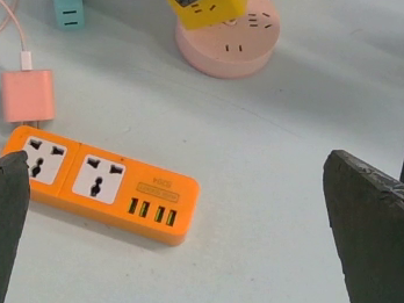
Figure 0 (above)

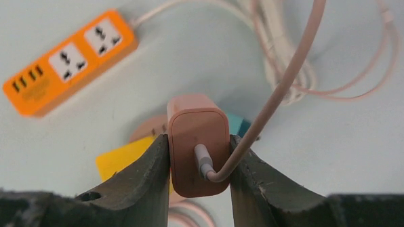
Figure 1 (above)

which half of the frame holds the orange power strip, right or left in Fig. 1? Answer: Left
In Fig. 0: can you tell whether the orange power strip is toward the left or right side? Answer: Left
